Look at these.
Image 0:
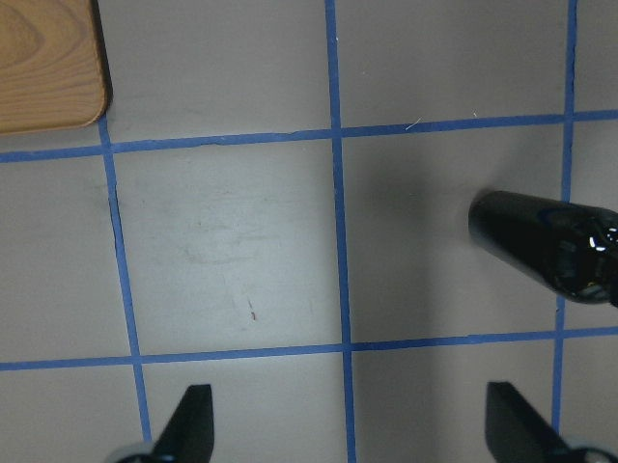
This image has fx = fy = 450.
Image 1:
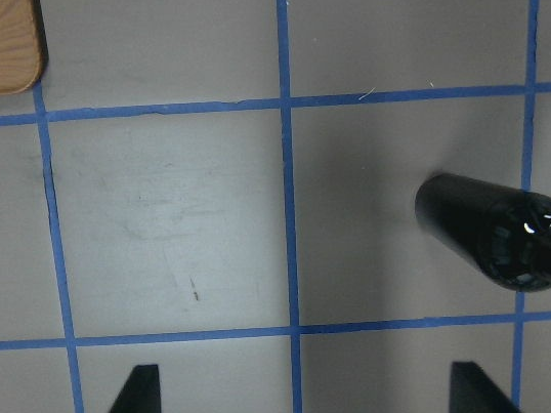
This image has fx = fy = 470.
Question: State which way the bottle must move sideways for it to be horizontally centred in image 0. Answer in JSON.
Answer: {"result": "left"}

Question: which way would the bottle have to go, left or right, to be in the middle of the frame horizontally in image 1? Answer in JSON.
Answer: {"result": "left"}

